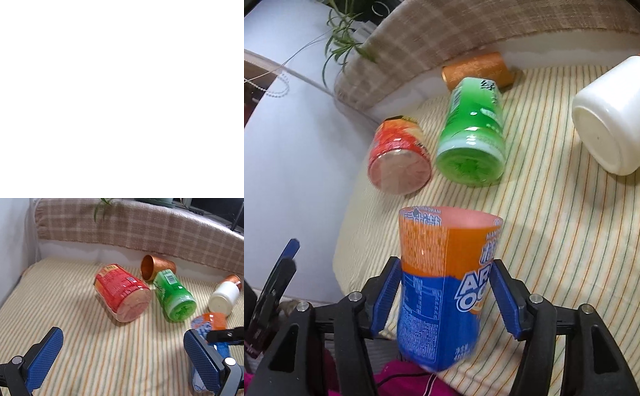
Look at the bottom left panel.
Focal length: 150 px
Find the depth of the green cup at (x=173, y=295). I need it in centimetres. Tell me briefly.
Seen from the camera, the green cup at (x=173, y=295) lies at a depth of 29.2 centimetres.
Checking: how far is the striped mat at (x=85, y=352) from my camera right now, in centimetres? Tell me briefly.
The estimated depth of the striped mat at (x=85, y=352) from the camera is 23.4 centimetres.
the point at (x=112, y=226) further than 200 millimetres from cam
yep
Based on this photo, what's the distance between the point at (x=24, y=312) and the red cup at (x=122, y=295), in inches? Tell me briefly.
From the point at (x=24, y=312) to the red cup at (x=122, y=295) it is 8.6 inches.
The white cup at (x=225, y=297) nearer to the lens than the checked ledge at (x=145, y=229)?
yep
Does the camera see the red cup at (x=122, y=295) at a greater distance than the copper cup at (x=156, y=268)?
nope
